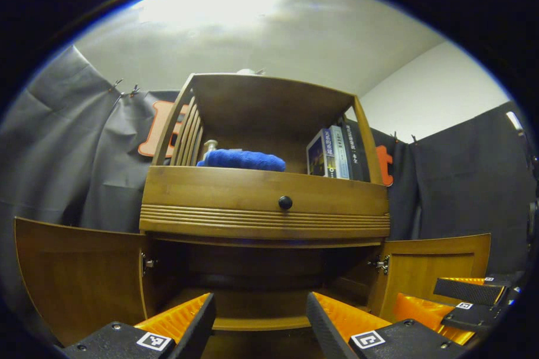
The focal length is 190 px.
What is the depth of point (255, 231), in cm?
31.7
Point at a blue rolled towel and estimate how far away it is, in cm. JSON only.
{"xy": [244, 160], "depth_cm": 37.4}
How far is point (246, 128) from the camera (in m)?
0.743
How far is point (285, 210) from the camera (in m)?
0.330
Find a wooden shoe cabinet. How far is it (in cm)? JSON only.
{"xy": [267, 213], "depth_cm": 32.6}
